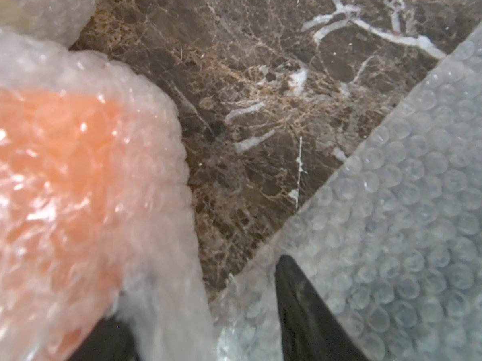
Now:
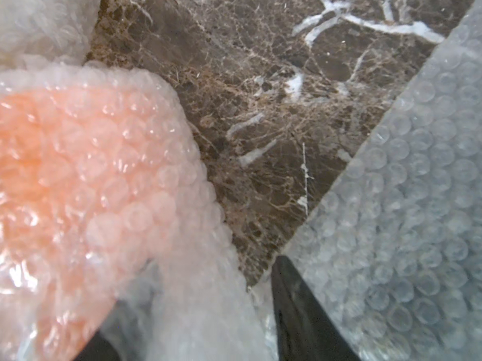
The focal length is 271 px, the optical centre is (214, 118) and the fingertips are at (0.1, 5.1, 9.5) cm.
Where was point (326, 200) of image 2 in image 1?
[321, 194]
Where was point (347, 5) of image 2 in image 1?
[357, 10]
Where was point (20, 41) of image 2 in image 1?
out of view
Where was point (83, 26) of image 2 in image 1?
out of view
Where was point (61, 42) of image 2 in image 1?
out of view
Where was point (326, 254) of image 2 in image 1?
[313, 249]
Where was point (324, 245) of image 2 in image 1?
[312, 239]
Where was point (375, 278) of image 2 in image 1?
[358, 277]
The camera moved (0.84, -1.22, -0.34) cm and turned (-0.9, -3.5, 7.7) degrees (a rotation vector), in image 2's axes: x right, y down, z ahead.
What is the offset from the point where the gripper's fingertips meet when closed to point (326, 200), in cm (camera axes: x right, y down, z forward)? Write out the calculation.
Match in image 1: (321, 194)
Lens distortion: small
Without the rotation = (321, 194) rotated by (0.9, 3.5, -7.7) degrees = (349, 175)
Disparity in y = 175 - 200 = -25 px
Pixels from centre = 175 - 118 = 57 px
Depth = (focal length · move down - pixels from centre · move ahead) / disparity = (271 · (-1.22) - 57 · (-0.34)) / (-25) = (-330.62 - (-19.38)) / (-25) = -311.24 / (-25) = 12.4 cm
Right of the camera ≈ 5.2 cm
Down from the camera ≈ 3.6 cm
Offset = (right, down, depth) - fingertips = (5.2, 3.6, 12.4) - (0.1, 5.1, 9.5) = (5.1, -1.5, 2.9) cm
Between the fingers? no
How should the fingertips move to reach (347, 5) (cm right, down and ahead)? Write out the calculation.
Match in image 1: (357, 10)
Lens distortion: small
Without the rotation = (357, 10) rotated by (0.9, 3.5, -7.7) degrees = (363, -19)
Disparity in y = -19 - 5 = -24 px
Pixels from centre = -19 - 118 = -137 px
Depth = (focal length · move down - pixels from centre · move ahead) / disparity = (271 · (-1.22) - (-137) · (-0.34)) / (-24) = (-330.62 - 46.58) / (-24) = -377.2 / (-24) = 15.7 cm
Right of the camera ≈ 7.7 cm
Down from the camera ≈ -6.1 cm
Offset = (right, down, depth) - fingertips = (7.7, -6.1, 15.7) - (0.1, 5.1, 9.5) = (7.6, -11.2, 6.2) cm
Between the fingers? no
